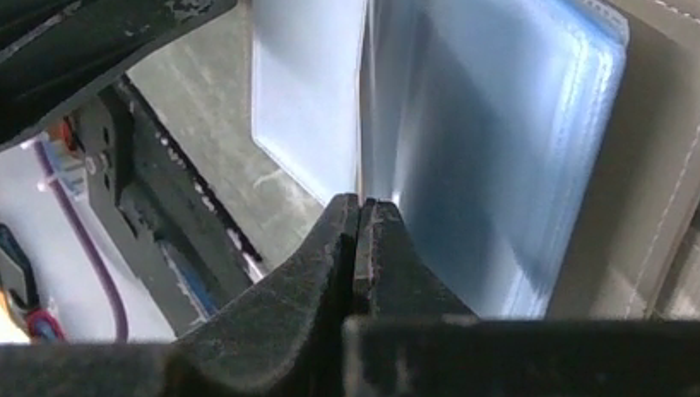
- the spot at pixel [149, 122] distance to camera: 354 mm
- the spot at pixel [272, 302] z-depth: 94 mm
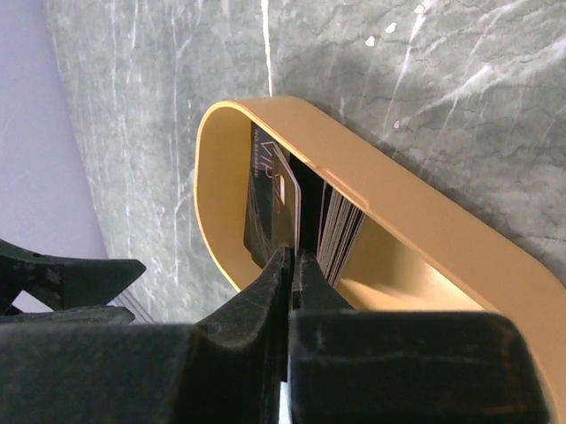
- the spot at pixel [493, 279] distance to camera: 111 mm
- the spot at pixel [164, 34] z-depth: 291 mm
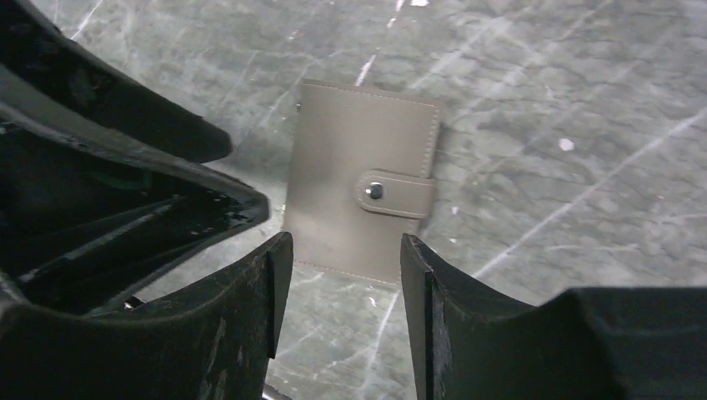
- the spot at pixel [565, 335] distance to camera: 36 mm
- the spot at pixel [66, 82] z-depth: 140 mm
